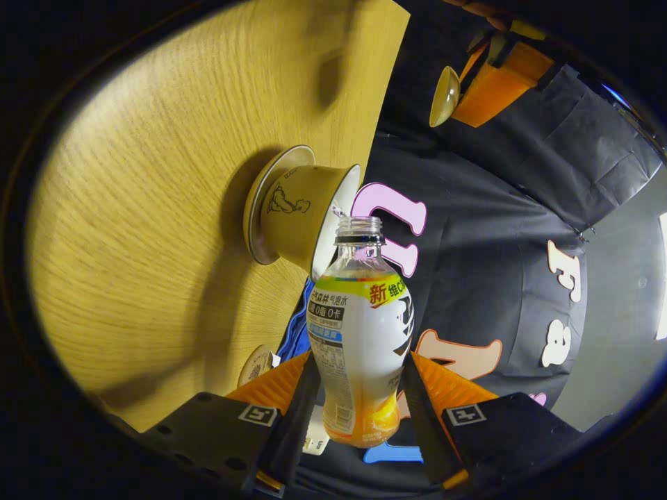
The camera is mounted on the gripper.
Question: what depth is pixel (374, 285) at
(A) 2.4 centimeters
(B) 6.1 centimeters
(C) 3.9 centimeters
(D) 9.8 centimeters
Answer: D

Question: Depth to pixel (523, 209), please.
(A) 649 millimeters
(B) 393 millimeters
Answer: A

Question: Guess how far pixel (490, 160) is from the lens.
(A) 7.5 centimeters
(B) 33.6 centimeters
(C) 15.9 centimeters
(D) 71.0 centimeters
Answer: D

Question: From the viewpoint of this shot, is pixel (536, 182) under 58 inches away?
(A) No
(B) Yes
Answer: B

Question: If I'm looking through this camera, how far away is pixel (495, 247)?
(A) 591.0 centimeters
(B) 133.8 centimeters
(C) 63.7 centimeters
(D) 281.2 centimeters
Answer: C

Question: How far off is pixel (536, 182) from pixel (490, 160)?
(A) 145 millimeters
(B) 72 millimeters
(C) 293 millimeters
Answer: C

